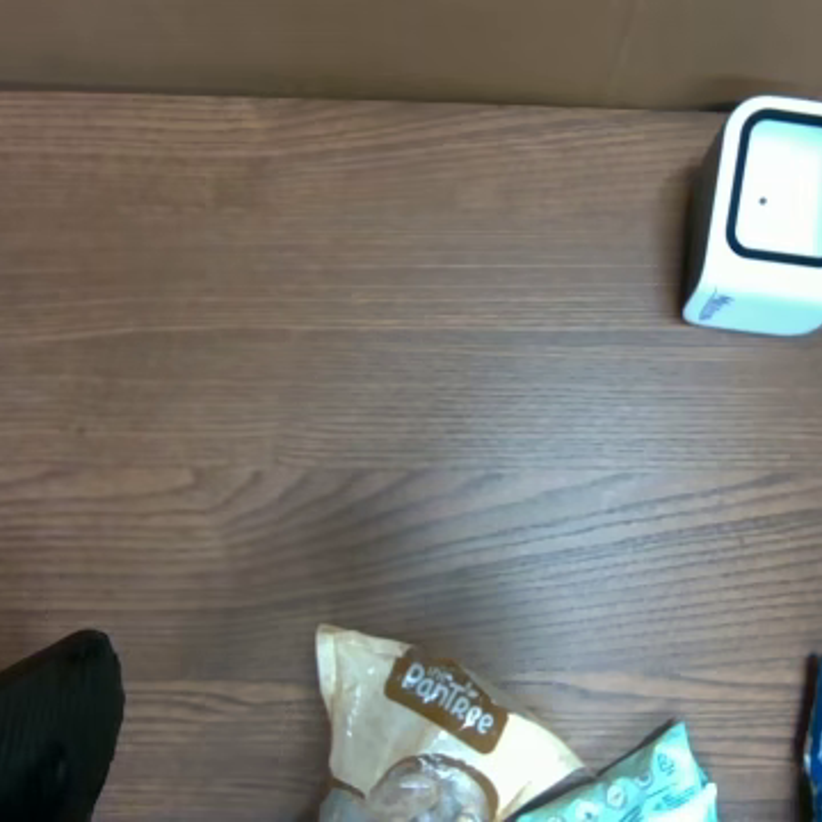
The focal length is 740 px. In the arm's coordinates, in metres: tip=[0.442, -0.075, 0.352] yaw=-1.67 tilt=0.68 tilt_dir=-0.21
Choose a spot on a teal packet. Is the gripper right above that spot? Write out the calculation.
Teal packet: pixel (651, 788)
Spot straight below the gripper: (443, 600)
Offset right in the picture ≈ 0.115 m
Offset up in the picture ≈ -0.098 m
Picture right, in the arm's axes = (cos(yaw), sin(yaw)) = (cos(-1.67), sin(-1.67)) = (-0.099, -0.995)
Picture up, in the arm's axes = (-sin(yaw), cos(yaw)) = (0.995, -0.099)
Move = offset right × picture right + offset up × picture up = 0.115 × (-0.099, -0.995) + (-0.098) × (0.995, -0.099) = (-0.109, -0.105) m
Goal = tip + move = (0.442, -0.075) + (-0.109, -0.105) = (0.333, -0.180) m
Distance to move = √((-0.109)² + (-0.105)²) = 0.151 m
Lined up (within 0.02 m)? 0.151 ≥ 0.02, so no
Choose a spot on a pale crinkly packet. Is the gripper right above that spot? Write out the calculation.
Pale crinkly packet: pixel (444, 756)
Spot straight below the gripper: (443, 600)
Offset right in the picture ≈ 0.002 m
Offset up in the picture ≈ -0.077 m
Picture right, in the arm's axes = (cos(yaw), sin(yaw)) = (cos(-1.67), sin(-1.67)) = (-0.099, -0.995)
Picture up, in the arm's axes = (-sin(yaw), cos(yaw)) = (0.995, -0.099)
Move = offset right × picture right + offset up × picture up = 0.002 × (-0.099, -0.995) + (-0.077) × (0.995, -0.099) = (-0.077, 0.006) m
Goal = tip + move = (0.442, -0.075) + (-0.077, 0.006) = (0.365, -0.069) m
Distance to move = √((-0.077)² + 0.006²) = 0.077 m
Lined up (within 0.02 m)? 0.077 ≥ 0.02, so no
